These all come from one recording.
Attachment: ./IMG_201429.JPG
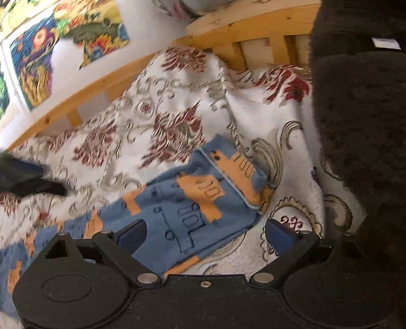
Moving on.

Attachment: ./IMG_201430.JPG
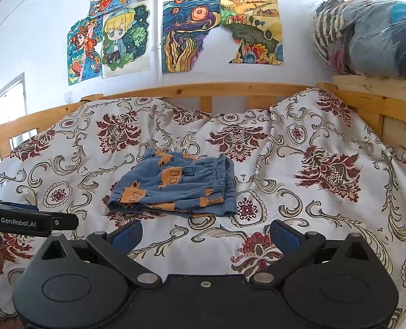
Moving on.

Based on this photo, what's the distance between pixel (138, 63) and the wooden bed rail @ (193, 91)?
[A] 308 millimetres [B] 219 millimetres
A
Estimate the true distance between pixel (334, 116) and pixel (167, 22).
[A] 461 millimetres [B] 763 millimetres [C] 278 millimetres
B
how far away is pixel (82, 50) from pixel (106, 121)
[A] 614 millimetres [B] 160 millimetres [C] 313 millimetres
A
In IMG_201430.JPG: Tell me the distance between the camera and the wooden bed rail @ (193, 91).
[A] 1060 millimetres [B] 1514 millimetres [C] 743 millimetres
C
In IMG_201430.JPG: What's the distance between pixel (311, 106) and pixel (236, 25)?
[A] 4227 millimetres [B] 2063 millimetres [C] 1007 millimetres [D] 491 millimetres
D
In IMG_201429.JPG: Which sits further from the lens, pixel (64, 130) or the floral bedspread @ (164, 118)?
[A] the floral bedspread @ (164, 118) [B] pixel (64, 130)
B
